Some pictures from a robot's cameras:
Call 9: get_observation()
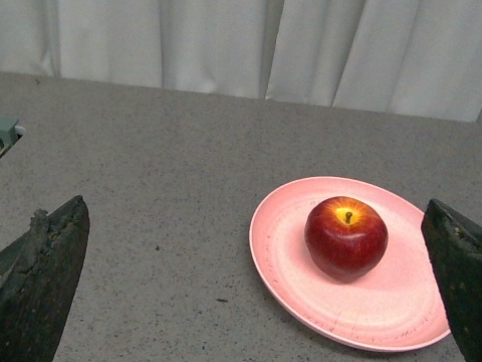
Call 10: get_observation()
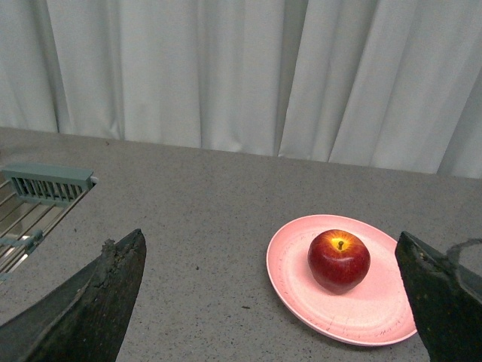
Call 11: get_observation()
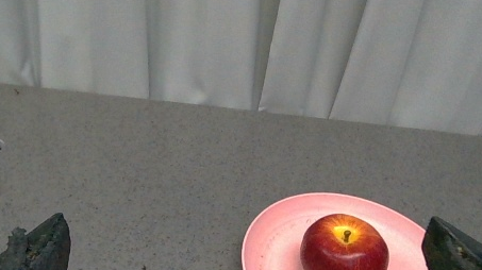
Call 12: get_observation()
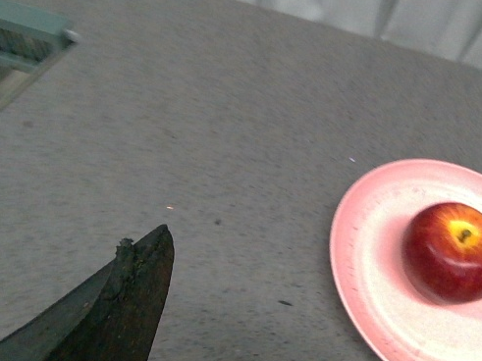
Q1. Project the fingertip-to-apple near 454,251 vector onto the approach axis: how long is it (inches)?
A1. 5.5 inches

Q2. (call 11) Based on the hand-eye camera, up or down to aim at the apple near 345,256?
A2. down

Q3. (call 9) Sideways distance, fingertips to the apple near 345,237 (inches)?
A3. 4.6 inches to the right

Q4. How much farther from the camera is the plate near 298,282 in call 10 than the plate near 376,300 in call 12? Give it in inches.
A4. 4.1 inches

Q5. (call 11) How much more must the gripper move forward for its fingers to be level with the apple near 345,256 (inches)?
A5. 8.1 inches

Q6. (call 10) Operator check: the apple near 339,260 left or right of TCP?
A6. right

